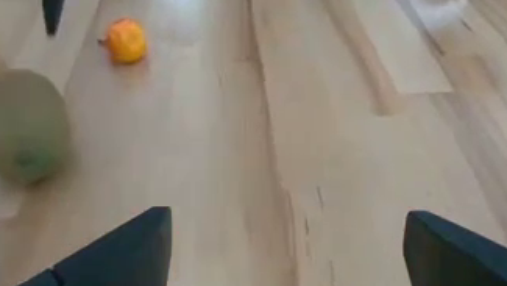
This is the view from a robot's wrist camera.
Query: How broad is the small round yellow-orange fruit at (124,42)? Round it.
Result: 3 centimeters.
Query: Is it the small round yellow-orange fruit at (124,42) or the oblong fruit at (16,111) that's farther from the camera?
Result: The small round yellow-orange fruit.
